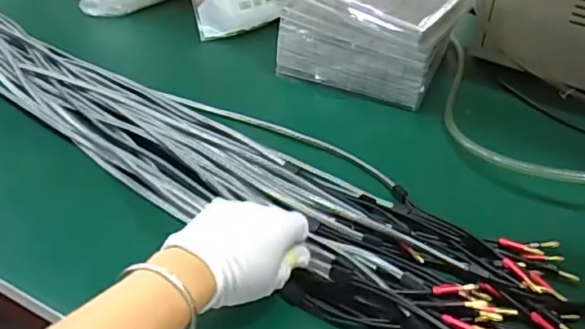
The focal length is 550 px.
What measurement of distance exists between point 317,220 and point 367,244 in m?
0.057

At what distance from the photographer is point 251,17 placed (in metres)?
0.909

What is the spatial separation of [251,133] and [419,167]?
219 mm

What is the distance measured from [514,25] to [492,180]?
0.996ft

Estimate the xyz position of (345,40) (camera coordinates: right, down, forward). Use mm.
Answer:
(73, -173, 752)

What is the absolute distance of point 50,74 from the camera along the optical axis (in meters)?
0.752

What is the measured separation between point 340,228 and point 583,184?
1.053ft

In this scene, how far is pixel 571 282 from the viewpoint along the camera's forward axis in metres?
0.517

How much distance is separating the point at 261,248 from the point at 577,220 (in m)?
0.373

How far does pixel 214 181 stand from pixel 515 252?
1.055 feet

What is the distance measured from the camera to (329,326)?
47.3cm

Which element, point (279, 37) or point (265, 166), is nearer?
point (265, 166)

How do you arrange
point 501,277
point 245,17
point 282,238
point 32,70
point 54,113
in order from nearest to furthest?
point 282,238 < point 501,277 < point 54,113 < point 32,70 < point 245,17

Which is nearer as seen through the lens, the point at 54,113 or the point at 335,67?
the point at 54,113

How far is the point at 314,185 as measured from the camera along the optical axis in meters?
0.601

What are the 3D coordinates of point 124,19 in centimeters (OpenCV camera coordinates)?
(-28.3, -24.7, 94.8)

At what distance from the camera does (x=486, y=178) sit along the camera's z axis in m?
0.661

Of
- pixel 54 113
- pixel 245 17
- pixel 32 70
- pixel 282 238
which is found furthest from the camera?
pixel 245 17

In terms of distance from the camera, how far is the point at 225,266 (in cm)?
40.9

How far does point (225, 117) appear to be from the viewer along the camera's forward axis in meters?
0.693

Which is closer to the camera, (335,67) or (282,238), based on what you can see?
(282,238)

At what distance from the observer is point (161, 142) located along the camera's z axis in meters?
0.645

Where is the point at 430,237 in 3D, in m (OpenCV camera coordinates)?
(0.141, 0.076, 0.552)
